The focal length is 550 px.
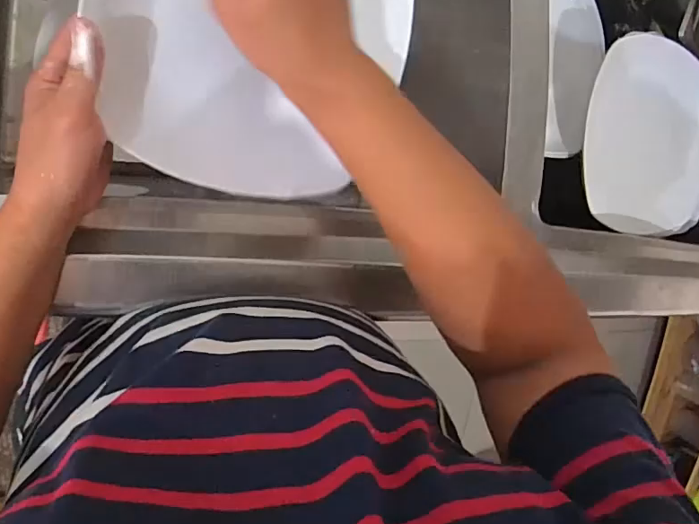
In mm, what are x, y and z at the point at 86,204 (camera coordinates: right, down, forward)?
(-167, -38, 324)

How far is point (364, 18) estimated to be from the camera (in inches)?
15.54

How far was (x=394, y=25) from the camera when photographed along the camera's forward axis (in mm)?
398

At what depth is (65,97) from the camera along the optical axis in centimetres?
26.9

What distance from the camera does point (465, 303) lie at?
0.338 meters

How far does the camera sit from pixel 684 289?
0.614 metres

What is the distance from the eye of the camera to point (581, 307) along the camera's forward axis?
335mm

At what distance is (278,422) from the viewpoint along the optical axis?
25.9cm

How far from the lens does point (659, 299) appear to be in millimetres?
597

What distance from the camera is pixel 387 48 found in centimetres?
40.6
